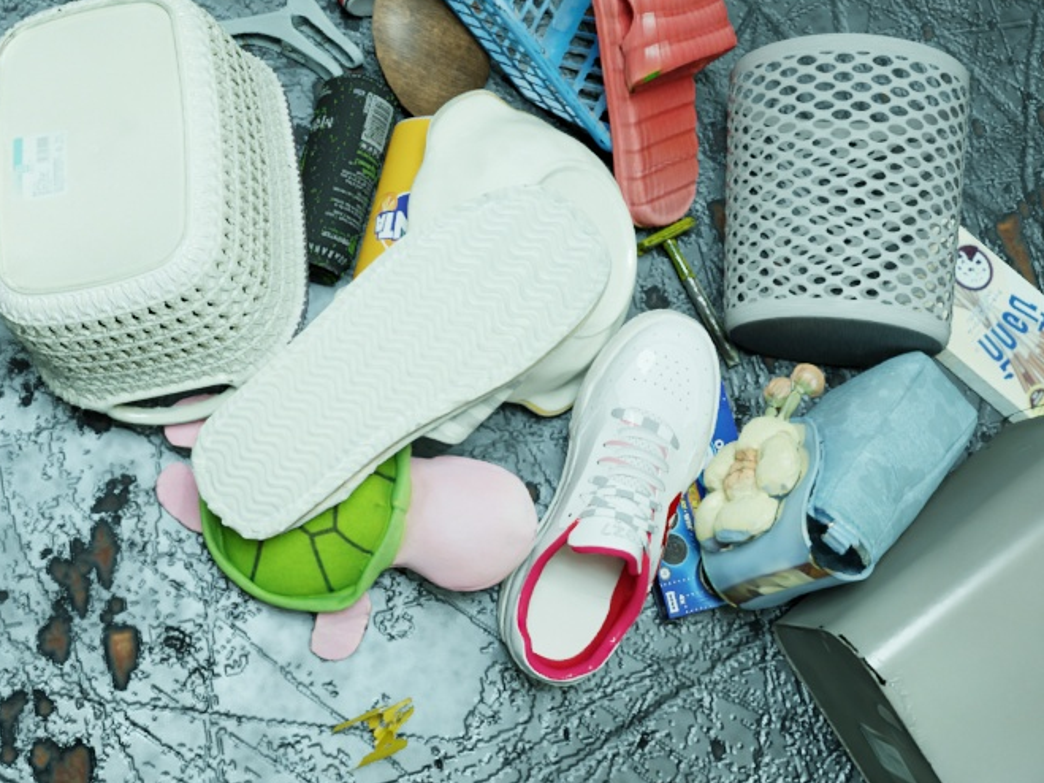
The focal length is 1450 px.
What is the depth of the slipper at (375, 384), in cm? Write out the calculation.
Opposite edges: (229, 528), (571, 202)
Actual size across the view ≈ 27.2 cm
Size in the image = √((571 − 229)² + (528 − 202)²) = 472 px
Depth = focal length × actual size / size in the image = 1450 × 27.2 / 472 = 83.6 cm
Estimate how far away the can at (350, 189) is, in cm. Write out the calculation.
Opposite edges: (370, 76), (311, 279)
Actual size across the view ≈ 14.0 cm
Size in the image = √((370 − 311)² + (279 − 76)²) = 211 px
Depth = focal length × actual size / size in the image = 1450 × 14.0 / 211 = 96.2 cm
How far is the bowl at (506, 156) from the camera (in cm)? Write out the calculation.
Opposite edges: (450, 100), (598, 353)
Actual size across the view ≈ 18.5 cm
Size in the image = √((598 − 450)² + (353 − 100)²) = 293 px
Depth = focal length × actual size / size in the image = 1450 × 18.5 / 293 = 91.6 cm
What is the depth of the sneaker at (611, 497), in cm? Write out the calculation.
Opposite edges: (684, 313), (543, 681)
Actual size across the view ≈ 23.7 cm
Size in the image = √((684 − 543)² + (681 − 313)²) = 394 px
Depth = focal length × actual size / size in the image = 1450 × 23.7 / 394 = 87.2 cm
